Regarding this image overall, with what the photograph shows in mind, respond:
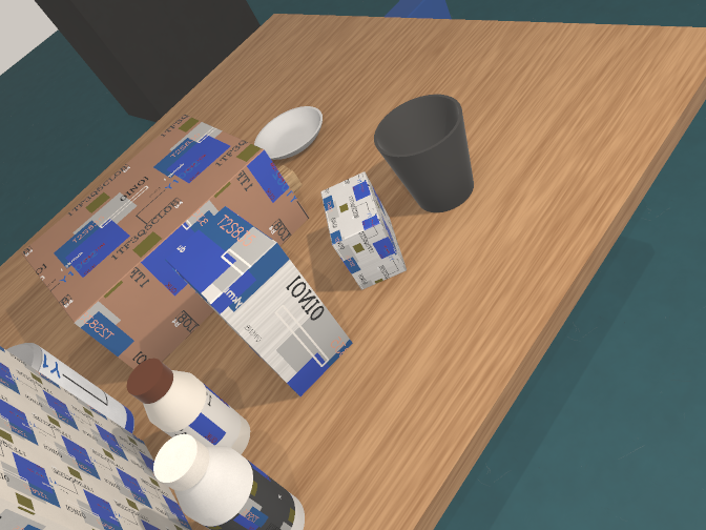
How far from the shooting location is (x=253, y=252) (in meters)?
0.44

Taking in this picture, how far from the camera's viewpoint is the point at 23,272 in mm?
847

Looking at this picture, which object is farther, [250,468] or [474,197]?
[474,197]

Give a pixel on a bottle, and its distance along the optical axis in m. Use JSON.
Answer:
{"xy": [186, 406], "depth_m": 0.456}

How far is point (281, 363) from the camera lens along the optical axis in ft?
1.61

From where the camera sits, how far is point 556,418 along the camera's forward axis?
1196 mm

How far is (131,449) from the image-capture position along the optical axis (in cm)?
51.4

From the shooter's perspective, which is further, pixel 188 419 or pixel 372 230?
pixel 372 230

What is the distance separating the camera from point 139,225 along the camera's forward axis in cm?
60.5

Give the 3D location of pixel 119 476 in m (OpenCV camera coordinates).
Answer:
(-0.164, 0.149, 0.441)

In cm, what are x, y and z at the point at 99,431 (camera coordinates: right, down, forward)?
(-19.5, 12.8, 48.2)

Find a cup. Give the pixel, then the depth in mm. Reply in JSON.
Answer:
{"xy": [436, 165], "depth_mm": 537}

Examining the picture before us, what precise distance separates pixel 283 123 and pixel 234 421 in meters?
0.43

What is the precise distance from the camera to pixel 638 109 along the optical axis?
1.868 ft

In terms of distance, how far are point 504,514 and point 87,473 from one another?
0.91 metres

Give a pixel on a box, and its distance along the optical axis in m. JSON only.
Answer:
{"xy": [262, 298], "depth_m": 0.453}

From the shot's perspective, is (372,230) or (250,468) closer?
(250,468)

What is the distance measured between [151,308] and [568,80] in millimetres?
479

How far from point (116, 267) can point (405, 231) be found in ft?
0.89

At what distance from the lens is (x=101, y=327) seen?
1.851 ft
